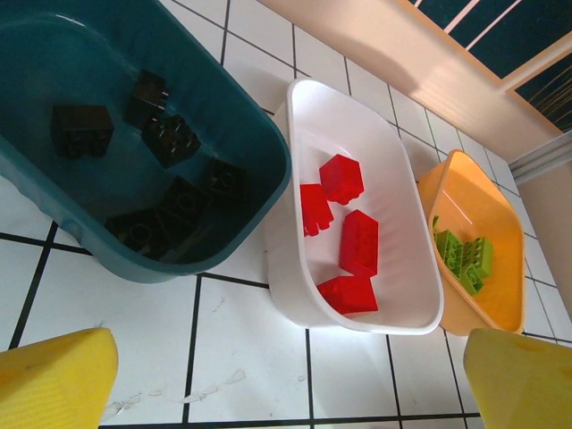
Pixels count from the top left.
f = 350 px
Prompt: Are my fingertips within 7 inches of the white tub at (323, 122)?
Response: no

Prompt: Camera-to-dark teal tub at (70, 51) range?
Response: about 10.9 inches

Prompt: How far apart are the jaw tips and the red lego at (340, 173)?
Response: about 11.3 inches

Prompt: what correction lines the end effector up with the dark teal tub at (70, 51)? horizontal and vertical
Response: left 6.8 inches, up 2.6 inches

